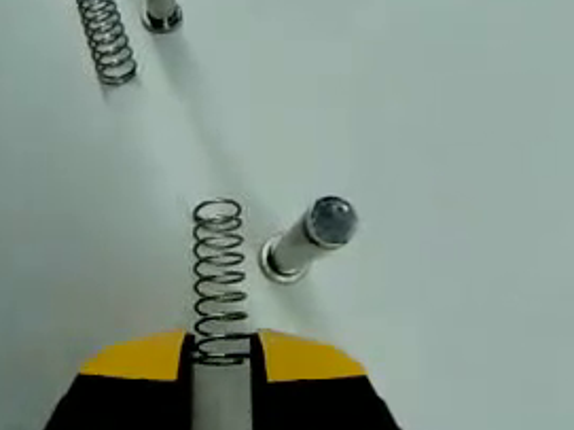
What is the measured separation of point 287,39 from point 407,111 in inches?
2.32

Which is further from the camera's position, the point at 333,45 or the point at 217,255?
the point at 333,45

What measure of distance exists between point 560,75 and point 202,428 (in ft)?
0.775

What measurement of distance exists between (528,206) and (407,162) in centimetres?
6.3

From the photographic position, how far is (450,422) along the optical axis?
5.93 inches

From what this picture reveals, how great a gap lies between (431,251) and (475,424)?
0.243ft

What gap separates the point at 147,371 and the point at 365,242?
96 mm

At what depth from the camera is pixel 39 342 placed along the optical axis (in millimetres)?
131

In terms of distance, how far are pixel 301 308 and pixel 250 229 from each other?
3.2 cm

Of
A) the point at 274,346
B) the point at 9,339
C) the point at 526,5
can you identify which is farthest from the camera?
the point at 526,5

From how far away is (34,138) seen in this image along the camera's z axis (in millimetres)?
146

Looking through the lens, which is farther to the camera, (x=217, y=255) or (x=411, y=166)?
(x=411, y=166)

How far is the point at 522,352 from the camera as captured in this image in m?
0.163

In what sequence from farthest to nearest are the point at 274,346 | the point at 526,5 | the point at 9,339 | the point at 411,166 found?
the point at 526,5
the point at 411,166
the point at 9,339
the point at 274,346

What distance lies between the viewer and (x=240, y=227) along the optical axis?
154 mm

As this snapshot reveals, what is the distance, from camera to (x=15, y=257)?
0.443ft

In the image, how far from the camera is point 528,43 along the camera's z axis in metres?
0.205

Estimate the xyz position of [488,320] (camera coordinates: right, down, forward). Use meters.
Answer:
(0.080, 0.045, 0.163)

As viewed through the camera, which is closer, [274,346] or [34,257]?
[274,346]

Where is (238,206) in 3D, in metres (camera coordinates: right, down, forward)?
(-0.017, -0.003, 0.155)

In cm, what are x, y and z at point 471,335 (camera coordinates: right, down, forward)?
(7.2, 4.9, 16.0)

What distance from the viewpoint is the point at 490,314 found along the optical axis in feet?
0.537

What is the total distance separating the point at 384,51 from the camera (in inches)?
7.24
